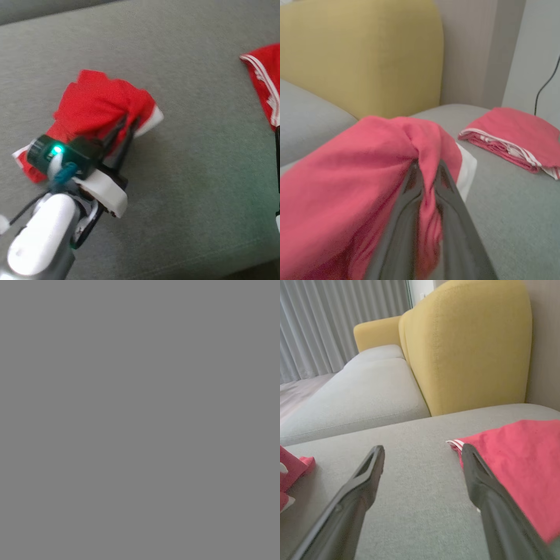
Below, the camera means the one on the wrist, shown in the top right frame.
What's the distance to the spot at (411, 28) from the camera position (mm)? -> 539 millimeters
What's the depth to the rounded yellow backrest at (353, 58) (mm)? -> 562 millimeters
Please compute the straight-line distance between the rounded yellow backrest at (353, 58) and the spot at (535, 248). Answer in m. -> 0.603 meters
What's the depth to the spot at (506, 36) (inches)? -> 26.1 inches
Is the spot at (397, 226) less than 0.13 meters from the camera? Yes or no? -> yes
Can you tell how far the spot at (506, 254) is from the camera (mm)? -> 188 millimeters
